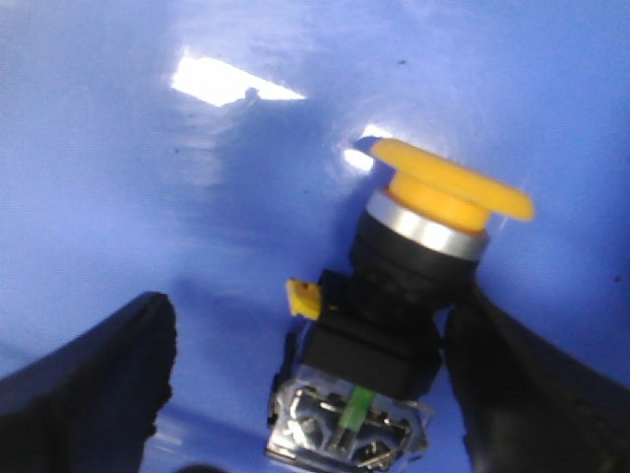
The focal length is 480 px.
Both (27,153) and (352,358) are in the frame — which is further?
(27,153)

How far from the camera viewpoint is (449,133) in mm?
127

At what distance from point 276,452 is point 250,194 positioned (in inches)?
2.49

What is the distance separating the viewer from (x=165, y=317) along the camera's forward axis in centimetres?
11.1

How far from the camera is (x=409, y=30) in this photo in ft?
0.405

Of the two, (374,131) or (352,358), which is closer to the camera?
(352,358)

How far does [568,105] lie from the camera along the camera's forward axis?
12.6cm

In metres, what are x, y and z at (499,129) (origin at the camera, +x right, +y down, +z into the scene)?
(0.048, -0.022, 0.127)

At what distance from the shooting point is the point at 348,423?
110 millimetres

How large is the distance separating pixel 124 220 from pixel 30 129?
0.033 metres

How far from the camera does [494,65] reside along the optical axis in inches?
4.92

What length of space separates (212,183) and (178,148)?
13mm

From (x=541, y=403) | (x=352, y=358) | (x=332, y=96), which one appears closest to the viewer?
(x=541, y=403)

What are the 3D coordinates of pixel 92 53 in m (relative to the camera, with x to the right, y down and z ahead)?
(-0.057, -0.041, 0.124)

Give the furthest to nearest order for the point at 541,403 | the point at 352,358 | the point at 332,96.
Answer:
the point at 332,96
the point at 352,358
the point at 541,403

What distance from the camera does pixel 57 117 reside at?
12.6 centimetres

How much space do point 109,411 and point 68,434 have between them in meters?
0.013

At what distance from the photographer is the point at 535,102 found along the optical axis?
12.6cm

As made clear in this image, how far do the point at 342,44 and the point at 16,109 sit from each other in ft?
0.281

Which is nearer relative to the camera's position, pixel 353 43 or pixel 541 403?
pixel 541 403

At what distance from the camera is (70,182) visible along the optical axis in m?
0.129

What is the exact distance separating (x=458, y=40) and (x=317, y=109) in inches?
1.56

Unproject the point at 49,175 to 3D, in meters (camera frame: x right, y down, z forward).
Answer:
(-0.070, -0.010, 0.129)
